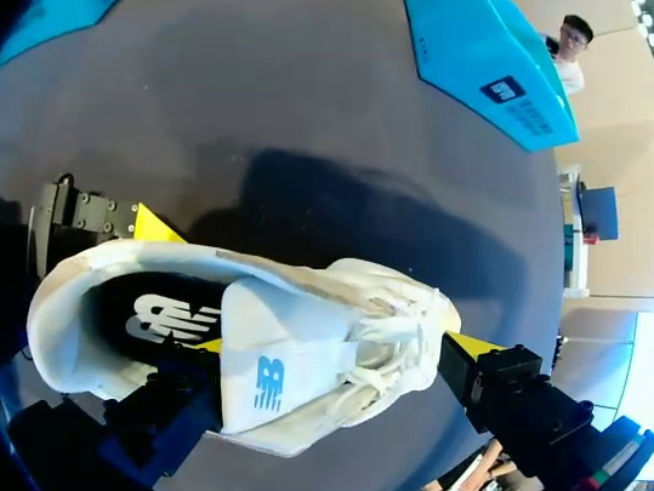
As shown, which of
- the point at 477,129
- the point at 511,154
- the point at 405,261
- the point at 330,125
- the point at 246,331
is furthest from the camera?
the point at 511,154

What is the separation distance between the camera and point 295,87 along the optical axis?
0.20 meters

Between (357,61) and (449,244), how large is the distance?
235 mm

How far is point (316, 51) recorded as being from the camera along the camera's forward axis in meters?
0.20

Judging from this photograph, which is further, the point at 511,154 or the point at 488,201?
the point at 511,154

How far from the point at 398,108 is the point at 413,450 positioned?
43.7cm

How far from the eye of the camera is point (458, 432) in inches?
11.60

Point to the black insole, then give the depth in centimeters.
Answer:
(138, 314), 11.2 centimeters

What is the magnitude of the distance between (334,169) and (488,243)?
25.2cm

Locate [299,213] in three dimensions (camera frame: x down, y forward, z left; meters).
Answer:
(-0.025, 0.200, 0.022)

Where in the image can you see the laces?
[387,332]

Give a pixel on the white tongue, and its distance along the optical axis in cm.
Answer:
(272,374), 8.8 cm

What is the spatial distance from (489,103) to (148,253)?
0.43m

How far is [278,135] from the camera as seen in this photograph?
192 mm

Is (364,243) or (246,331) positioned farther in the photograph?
(364,243)

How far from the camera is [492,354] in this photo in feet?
0.23

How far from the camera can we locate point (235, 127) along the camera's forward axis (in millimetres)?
177

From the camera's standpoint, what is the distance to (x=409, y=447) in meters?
0.25

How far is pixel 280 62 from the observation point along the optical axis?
190mm

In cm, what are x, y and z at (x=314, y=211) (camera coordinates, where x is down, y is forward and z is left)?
(-2.7, 20.5, 1.0)
